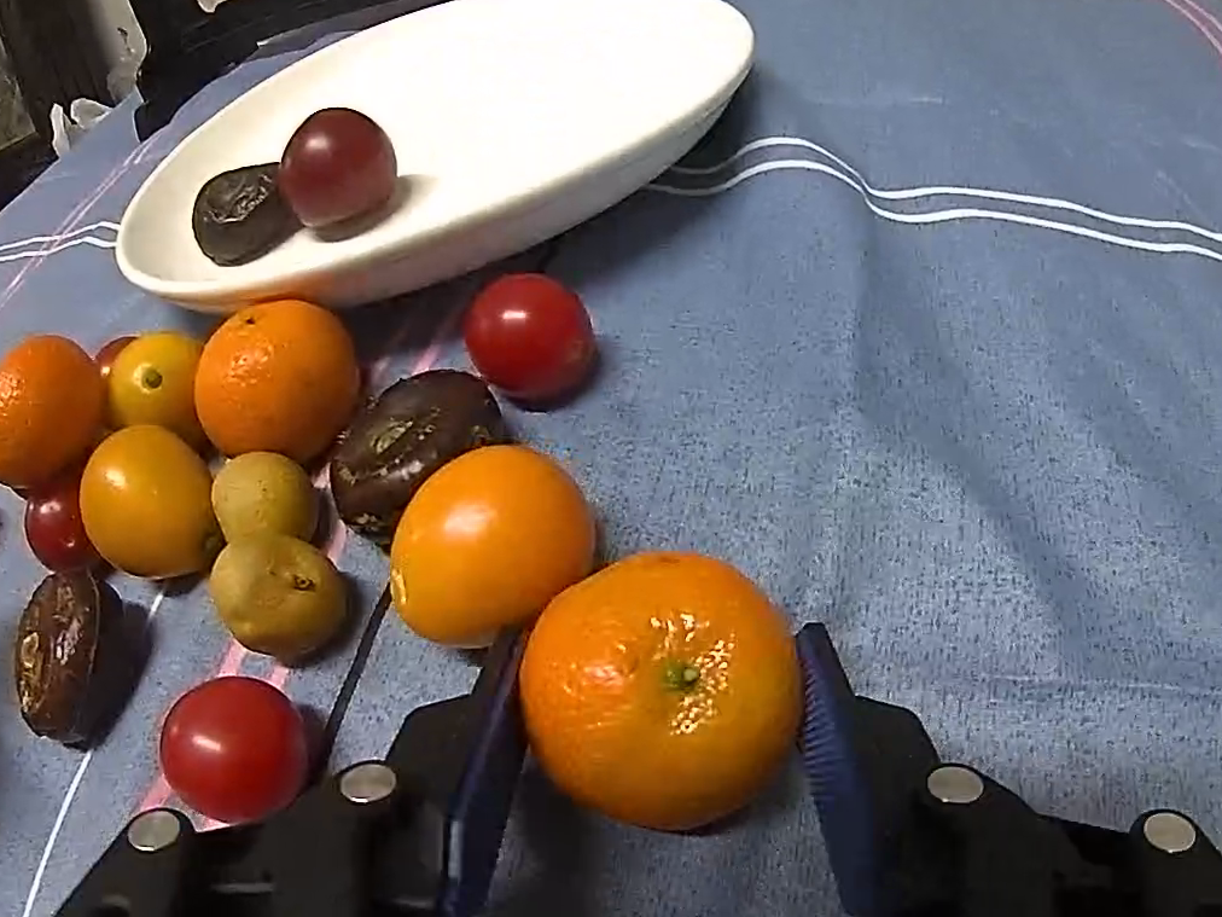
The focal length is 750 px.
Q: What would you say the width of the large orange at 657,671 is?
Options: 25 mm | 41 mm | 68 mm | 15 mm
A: 41 mm
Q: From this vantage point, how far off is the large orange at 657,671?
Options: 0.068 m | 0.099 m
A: 0.099 m
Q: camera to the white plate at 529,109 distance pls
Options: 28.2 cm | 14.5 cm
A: 28.2 cm
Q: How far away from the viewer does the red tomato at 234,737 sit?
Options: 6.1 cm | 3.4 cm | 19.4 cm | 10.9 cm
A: 10.9 cm
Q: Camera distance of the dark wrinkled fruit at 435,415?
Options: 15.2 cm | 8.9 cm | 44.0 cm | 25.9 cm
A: 15.2 cm
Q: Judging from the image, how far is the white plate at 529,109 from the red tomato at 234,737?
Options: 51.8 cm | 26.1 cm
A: 26.1 cm
